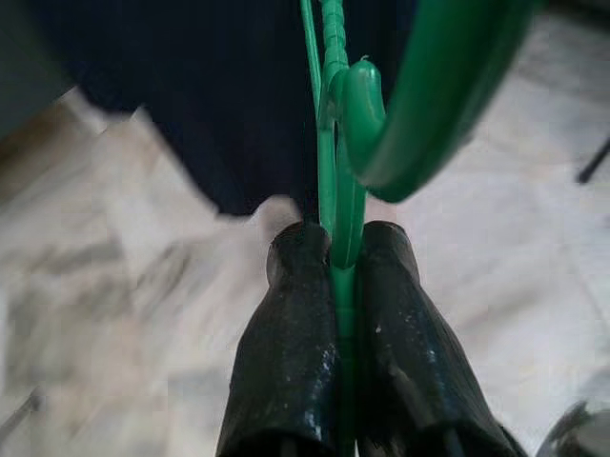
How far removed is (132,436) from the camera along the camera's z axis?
72.5 centimetres

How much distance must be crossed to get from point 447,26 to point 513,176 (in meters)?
0.932

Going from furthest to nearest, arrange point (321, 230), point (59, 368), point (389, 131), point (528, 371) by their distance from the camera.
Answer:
point (59, 368), point (528, 371), point (321, 230), point (389, 131)

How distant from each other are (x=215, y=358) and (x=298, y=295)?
2.492 ft

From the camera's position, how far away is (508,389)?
26.29 inches

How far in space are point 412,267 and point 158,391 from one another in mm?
806

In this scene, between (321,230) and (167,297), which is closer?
(321,230)

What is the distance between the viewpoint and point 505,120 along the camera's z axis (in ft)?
3.017

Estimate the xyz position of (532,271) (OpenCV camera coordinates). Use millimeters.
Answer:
(451, 83, 771)

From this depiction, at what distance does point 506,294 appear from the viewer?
0.753 meters

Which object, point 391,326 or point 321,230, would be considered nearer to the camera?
point 391,326

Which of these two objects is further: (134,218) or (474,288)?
(134,218)

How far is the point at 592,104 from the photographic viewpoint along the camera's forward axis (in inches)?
35.85

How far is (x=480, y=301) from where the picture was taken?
75.2 centimetres

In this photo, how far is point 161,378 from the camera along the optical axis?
76.1 centimetres

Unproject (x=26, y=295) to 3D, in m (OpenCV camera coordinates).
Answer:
(-0.647, 0.149, 0.870)

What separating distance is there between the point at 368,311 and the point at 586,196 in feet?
3.183

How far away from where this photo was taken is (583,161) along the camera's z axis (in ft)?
2.794

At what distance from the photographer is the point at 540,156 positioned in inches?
34.25

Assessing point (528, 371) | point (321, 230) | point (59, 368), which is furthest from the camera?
point (59, 368)

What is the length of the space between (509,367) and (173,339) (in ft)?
2.121

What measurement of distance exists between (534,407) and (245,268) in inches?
23.36

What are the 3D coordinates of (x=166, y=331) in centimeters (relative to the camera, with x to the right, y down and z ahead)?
(-29.6, 21.2, 79.9)
